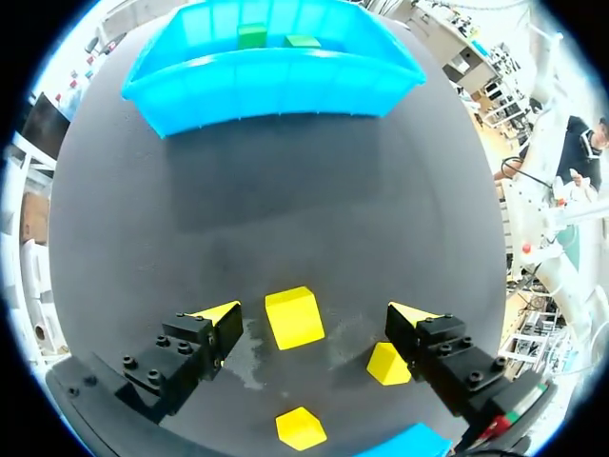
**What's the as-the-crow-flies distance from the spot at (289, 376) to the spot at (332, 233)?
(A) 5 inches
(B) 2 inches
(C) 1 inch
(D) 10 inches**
(A) 5 inches

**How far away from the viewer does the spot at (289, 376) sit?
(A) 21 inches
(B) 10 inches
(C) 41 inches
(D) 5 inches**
(D) 5 inches

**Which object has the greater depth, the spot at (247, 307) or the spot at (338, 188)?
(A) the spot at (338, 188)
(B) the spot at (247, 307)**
(A) the spot at (338, 188)

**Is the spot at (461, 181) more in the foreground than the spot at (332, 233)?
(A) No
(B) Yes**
(A) No

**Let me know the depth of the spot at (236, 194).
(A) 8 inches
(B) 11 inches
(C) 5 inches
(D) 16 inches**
(C) 5 inches

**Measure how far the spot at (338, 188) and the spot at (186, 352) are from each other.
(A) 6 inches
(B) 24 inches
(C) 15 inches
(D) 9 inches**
(A) 6 inches

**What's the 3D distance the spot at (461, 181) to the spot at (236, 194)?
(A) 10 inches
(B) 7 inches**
(A) 10 inches

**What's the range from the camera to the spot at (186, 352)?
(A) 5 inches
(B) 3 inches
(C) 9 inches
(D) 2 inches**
(D) 2 inches

